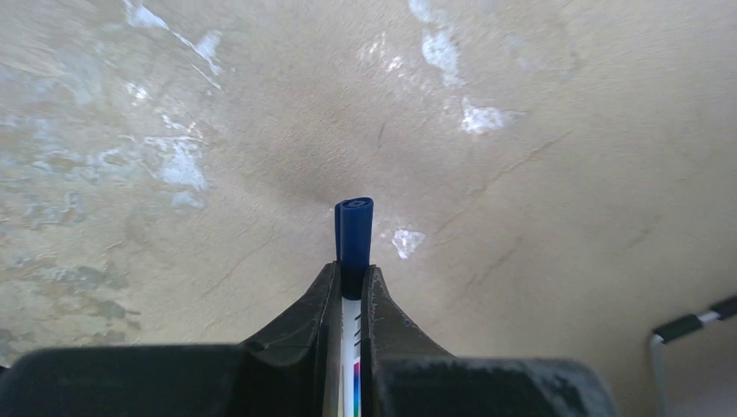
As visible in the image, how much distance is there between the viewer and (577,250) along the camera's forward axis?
0.681 ft

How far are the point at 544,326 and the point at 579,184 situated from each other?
9.5 cm

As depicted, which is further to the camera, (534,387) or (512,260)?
(512,260)

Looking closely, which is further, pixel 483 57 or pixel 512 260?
pixel 512 260

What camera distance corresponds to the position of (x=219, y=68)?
145mm

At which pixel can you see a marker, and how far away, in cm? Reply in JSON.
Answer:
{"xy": [355, 228], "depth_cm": 12.9}

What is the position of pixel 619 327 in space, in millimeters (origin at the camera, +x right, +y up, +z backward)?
(159, -75, -240)

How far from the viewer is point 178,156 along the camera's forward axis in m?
0.16

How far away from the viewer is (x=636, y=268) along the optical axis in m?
0.22

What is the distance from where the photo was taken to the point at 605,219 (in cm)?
20.1

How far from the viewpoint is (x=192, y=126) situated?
15.3 centimetres

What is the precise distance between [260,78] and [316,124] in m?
0.03

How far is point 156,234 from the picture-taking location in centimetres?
17.2

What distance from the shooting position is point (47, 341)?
19.0 centimetres

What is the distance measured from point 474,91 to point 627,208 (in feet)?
0.37

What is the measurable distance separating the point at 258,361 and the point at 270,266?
0.15m

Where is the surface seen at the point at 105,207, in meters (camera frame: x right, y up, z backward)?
(-0.119, 0.002, -0.163)

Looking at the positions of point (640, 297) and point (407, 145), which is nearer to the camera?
point (407, 145)
